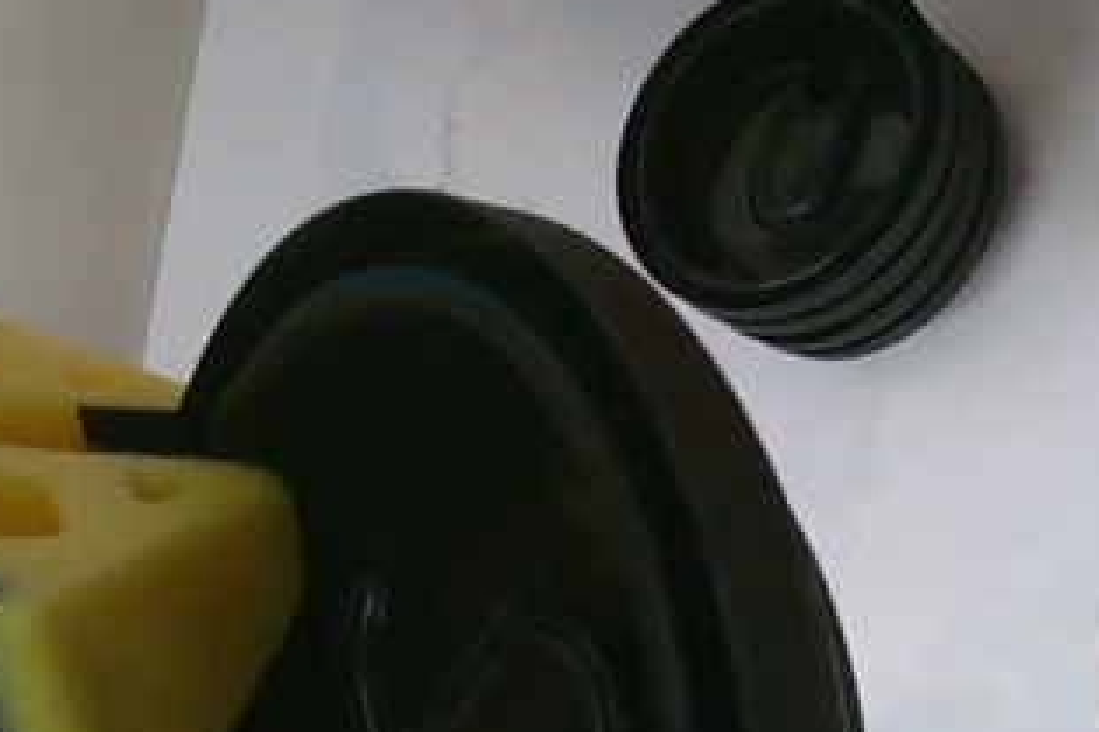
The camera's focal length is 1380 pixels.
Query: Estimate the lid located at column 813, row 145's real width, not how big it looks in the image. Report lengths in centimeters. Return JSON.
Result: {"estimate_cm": 10}
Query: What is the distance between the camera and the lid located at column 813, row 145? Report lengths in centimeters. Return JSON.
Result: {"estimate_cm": 35}
